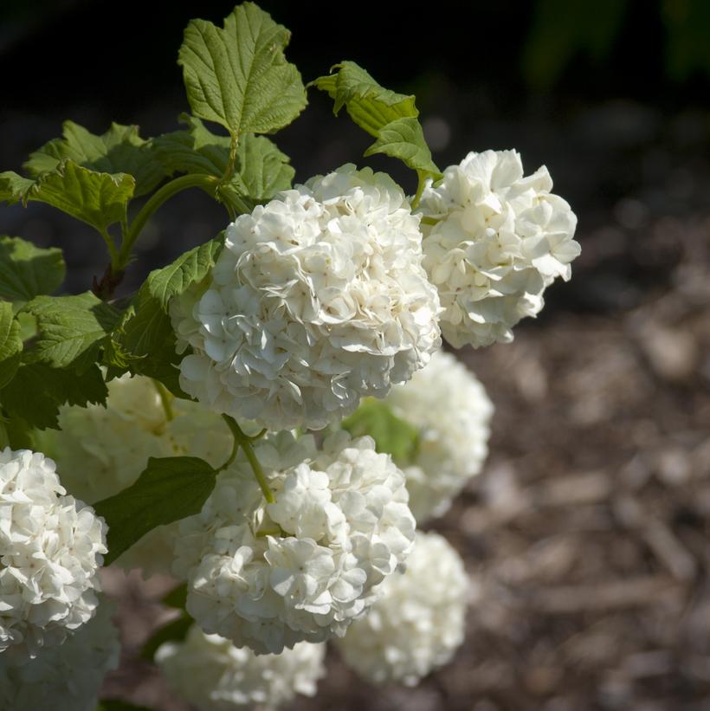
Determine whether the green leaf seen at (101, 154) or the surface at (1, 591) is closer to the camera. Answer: The surface at (1, 591).
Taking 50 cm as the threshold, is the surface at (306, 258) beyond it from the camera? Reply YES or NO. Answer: NO.
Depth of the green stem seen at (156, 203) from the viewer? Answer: 40.3 cm.
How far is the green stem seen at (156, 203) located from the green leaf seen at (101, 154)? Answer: 4.2 cm.
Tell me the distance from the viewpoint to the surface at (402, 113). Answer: 38.7 cm.
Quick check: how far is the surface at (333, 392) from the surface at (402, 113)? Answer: 7.3 cm.
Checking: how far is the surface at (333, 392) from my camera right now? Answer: 36.9 cm.
